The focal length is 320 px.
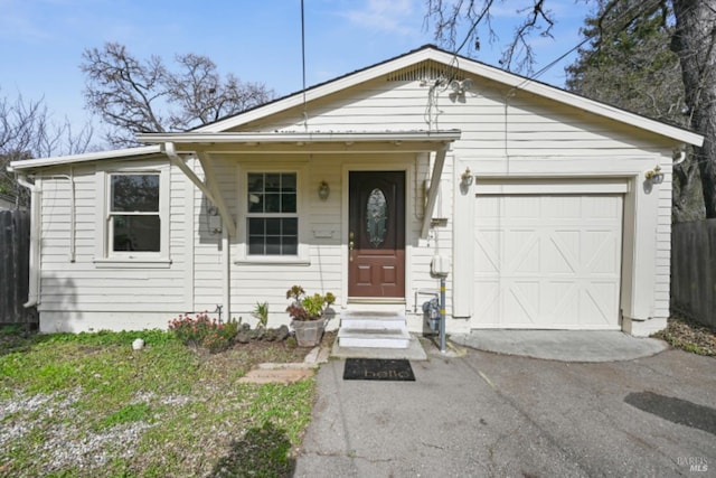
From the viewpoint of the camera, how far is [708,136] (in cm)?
537

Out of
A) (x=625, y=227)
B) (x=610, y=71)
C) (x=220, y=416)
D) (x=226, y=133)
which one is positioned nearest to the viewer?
(x=220, y=416)

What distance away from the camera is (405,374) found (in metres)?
3.54

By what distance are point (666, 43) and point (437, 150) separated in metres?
5.57

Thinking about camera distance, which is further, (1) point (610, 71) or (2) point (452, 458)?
(1) point (610, 71)

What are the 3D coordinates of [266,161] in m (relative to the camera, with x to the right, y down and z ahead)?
(-1.43, -1.21, 4.96)

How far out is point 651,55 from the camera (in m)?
6.57

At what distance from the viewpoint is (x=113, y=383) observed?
134 inches

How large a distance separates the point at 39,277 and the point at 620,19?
10769 mm

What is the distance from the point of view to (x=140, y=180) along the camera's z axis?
16.8 feet

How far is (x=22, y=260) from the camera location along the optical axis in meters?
5.19

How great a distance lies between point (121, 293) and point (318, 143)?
13.2 feet

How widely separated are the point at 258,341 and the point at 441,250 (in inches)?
120

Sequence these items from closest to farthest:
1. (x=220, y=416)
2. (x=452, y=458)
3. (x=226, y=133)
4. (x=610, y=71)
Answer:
(x=452, y=458)
(x=220, y=416)
(x=226, y=133)
(x=610, y=71)

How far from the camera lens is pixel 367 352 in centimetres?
407

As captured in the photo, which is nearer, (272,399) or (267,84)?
(272,399)

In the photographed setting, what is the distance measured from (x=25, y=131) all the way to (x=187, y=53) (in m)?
8.90

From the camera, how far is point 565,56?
4656mm

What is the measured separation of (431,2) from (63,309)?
24.3 feet

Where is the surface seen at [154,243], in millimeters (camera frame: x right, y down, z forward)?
(-3283, 72, 5125)

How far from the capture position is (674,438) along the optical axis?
98.7 inches

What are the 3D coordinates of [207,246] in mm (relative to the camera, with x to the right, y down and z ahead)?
(-2391, 124, 5035)

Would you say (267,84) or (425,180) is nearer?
(425,180)
